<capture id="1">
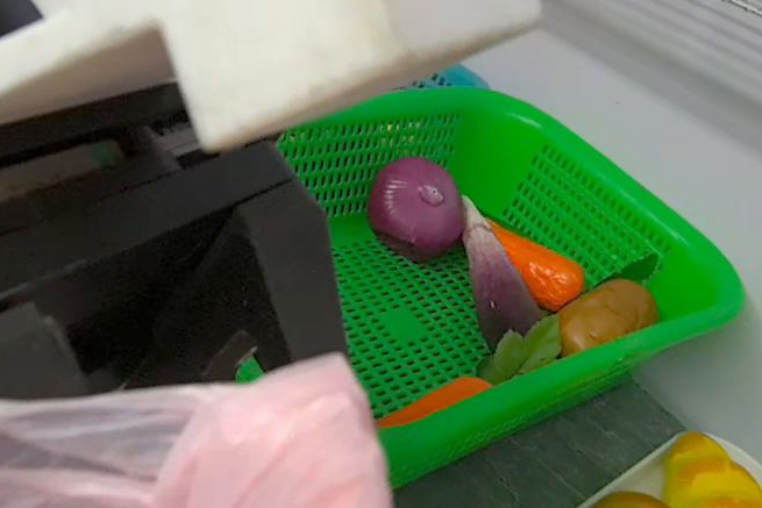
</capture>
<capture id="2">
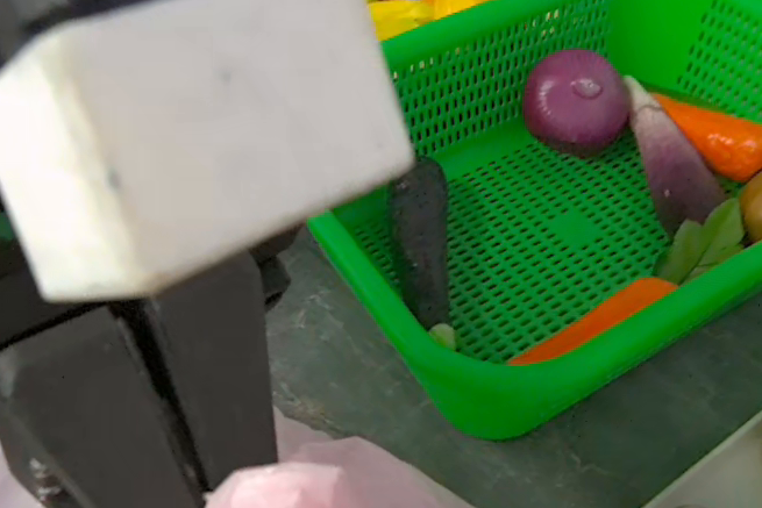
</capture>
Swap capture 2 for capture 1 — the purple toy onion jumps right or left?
Left.
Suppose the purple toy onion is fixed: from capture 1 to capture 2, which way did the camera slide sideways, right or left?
Left.
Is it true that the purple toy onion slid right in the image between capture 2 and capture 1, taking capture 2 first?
No.
